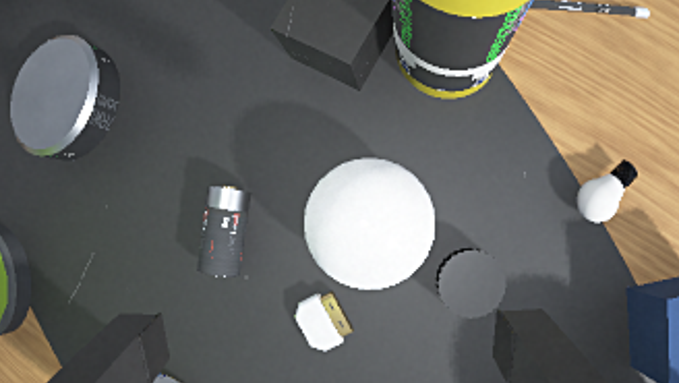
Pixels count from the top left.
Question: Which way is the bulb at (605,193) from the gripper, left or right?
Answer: Right.

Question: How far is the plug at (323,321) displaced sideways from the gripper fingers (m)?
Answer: Left by 0.011 metres.

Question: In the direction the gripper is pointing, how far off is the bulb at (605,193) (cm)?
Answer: 11.8 centimetres.

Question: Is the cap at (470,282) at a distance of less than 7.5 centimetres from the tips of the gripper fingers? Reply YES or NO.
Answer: NO.

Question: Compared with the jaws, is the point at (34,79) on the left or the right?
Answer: Left.

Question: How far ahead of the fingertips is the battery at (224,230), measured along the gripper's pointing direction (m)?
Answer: 0.135 metres.

